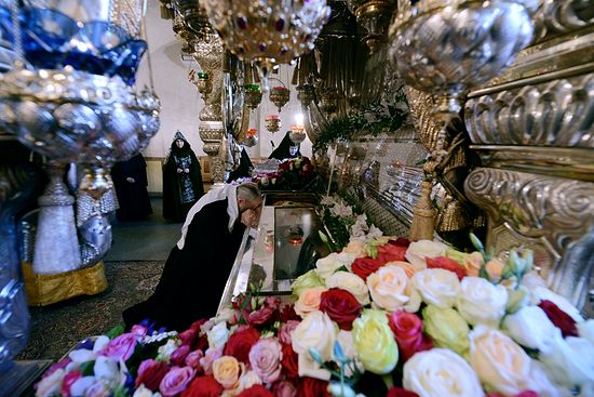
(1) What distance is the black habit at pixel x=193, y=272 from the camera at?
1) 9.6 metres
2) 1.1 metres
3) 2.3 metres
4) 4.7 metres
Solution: 3
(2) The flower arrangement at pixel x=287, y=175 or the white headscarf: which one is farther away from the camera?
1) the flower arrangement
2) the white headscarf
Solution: 1
